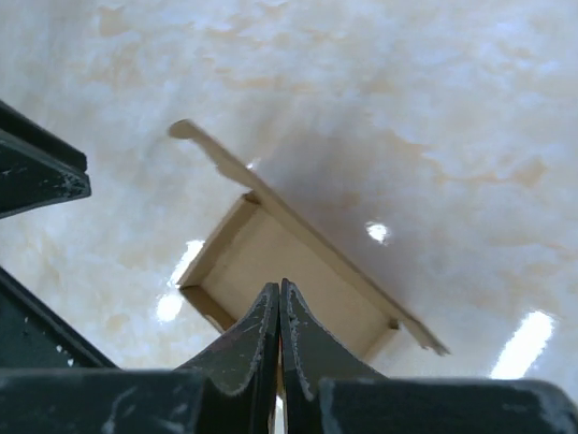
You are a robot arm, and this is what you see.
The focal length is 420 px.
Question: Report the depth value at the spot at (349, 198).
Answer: approximately 11.4 inches

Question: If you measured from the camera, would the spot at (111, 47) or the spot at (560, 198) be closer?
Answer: the spot at (560, 198)

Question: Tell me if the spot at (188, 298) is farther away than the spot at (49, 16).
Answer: no

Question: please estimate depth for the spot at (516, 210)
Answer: approximately 10.1 inches

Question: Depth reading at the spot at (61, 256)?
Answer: approximately 14.4 inches

